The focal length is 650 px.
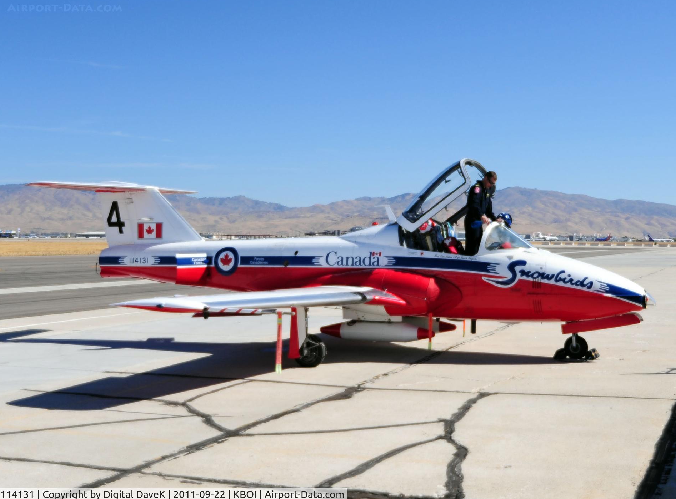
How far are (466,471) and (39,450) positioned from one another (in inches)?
163

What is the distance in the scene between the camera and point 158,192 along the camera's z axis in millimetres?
13961

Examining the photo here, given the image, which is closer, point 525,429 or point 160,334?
point 525,429

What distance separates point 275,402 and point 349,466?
260 centimetres

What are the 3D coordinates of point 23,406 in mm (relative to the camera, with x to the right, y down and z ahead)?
(-3951, 1974, 8176)

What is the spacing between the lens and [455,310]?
11277mm

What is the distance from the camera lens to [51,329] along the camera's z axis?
1490 centimetres

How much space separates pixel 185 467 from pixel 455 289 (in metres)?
6.48

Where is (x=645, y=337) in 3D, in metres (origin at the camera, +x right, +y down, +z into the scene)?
(6.48, 1.85, 13.67)

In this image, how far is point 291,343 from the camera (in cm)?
1062

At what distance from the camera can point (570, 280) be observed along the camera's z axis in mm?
10679

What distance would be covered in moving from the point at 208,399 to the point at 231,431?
5.22 ft

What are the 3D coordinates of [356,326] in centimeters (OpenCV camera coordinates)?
(33, 139, 1174)

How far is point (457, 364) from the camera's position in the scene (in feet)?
35.6

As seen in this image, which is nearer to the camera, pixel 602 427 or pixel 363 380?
pixel 602 427

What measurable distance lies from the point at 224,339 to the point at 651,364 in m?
8.16

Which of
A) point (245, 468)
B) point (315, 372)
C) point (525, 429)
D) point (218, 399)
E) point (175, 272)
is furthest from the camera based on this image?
point (175, 272)

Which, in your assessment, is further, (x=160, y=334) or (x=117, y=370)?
(x=160, y=334)

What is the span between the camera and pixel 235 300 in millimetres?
9380

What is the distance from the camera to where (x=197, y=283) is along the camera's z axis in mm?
13250

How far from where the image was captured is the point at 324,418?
750 cm

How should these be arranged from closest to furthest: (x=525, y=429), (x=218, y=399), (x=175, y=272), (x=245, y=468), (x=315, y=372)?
1. (x=245, y=468)
2. (x=525, y=429)
3. (x=218, y=399)
4. (x=315, y=372)
5. (x=175, y=272)

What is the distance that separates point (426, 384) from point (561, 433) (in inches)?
108
